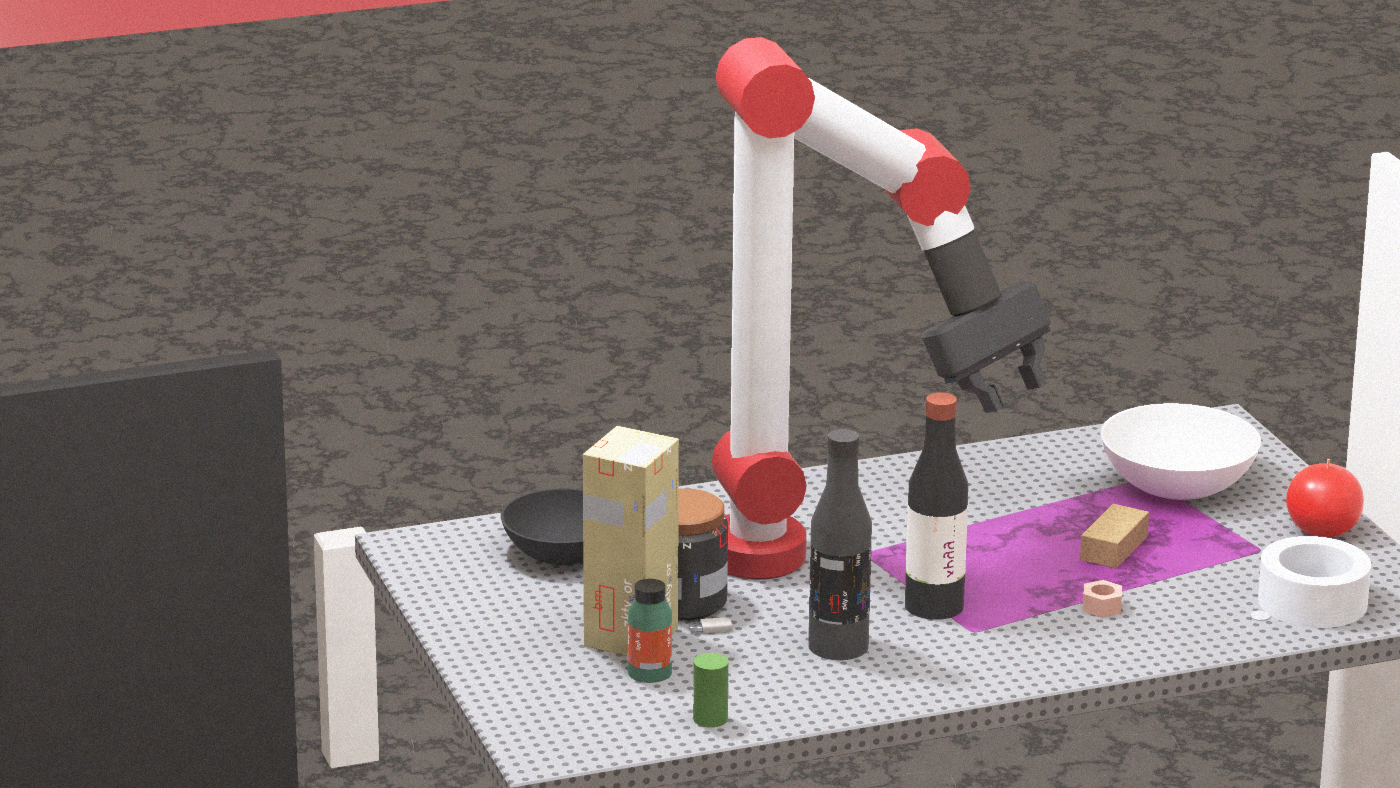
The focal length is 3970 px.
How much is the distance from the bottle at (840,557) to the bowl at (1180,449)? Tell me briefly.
approx 0.61 metres
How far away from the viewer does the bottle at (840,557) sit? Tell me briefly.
The camera is 3.87 metres from the bottle at (840,557).
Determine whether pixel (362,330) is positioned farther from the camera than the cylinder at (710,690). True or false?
true
